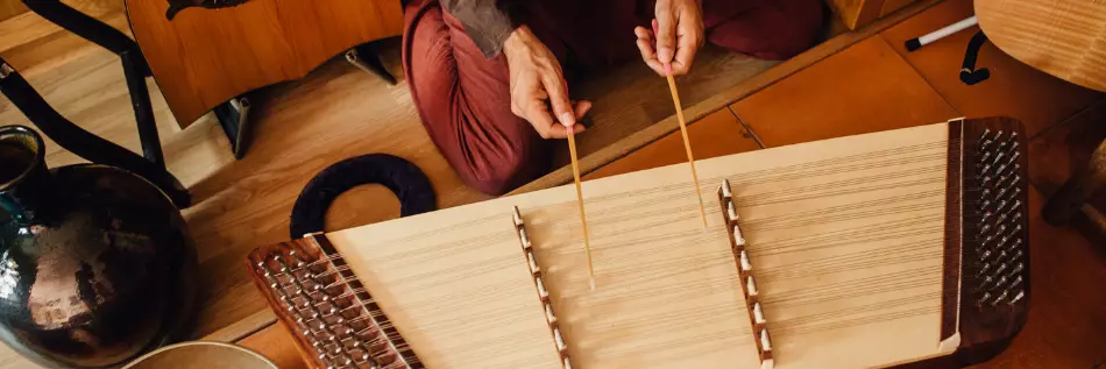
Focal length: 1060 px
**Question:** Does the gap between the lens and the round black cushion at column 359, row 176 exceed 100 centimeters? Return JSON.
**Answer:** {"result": true}

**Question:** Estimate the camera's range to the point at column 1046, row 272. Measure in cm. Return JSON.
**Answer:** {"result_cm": 123.5}

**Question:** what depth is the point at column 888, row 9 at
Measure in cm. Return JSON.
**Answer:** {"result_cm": 150.1}

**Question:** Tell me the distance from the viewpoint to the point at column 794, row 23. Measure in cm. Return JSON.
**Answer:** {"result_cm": 161.6}

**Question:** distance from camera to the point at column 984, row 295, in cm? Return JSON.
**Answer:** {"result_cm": 111.3}

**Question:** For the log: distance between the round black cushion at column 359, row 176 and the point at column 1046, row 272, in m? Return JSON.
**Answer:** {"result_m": 0.974}

